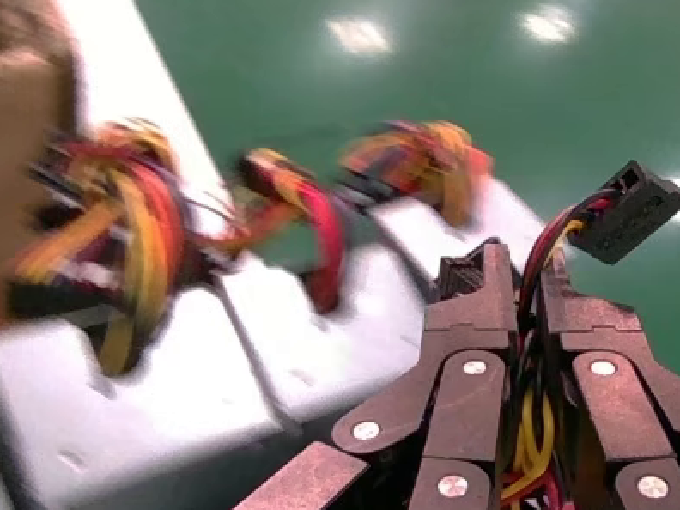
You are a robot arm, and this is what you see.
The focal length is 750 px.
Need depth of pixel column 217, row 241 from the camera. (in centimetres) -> About 33cm
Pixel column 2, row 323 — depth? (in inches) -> About 19in
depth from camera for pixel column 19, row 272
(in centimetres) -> About 30cm
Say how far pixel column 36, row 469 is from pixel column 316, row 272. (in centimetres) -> About 12cm
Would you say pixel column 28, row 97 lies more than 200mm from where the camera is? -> Yes
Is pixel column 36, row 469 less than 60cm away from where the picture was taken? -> Yes
